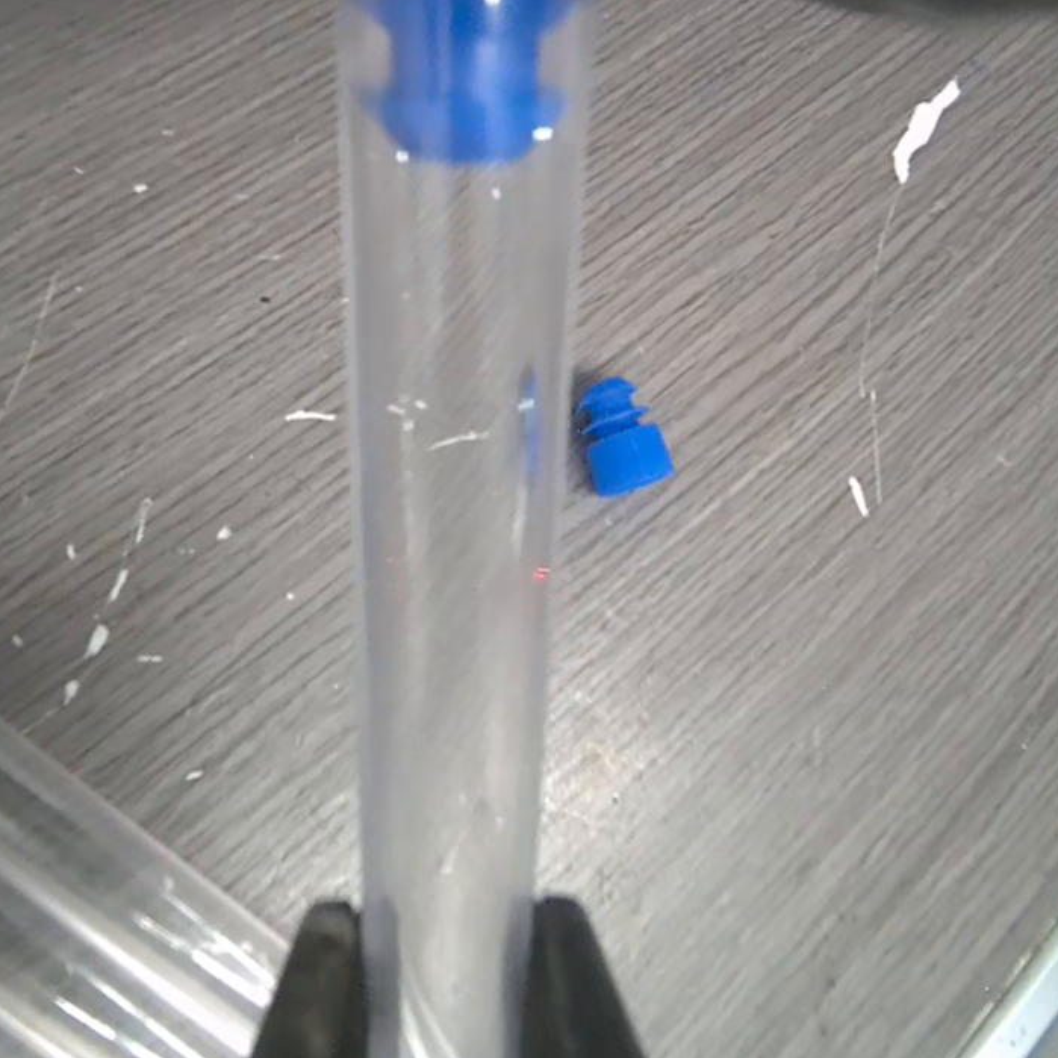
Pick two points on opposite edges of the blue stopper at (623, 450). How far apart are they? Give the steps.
Physical span ≈ 2.1 cm
Endpoints: (601, 382), (637, 489)
Span in the image = √((637 - 601)² + (489 - 382)²) = 113 px
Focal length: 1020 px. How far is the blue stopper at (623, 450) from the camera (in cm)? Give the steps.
Distance from the camera = focal length × physical span / span in the image = 1020 × 2.1 / 113 = 19.0 cm
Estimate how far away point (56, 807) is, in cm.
16.5
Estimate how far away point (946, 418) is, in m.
0.24
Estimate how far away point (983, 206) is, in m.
0.26
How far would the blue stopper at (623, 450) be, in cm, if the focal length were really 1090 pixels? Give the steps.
Distance from the camera = focal length × physical span / span in the image = 1090 × 2.1 / 113 = 20.3 cm
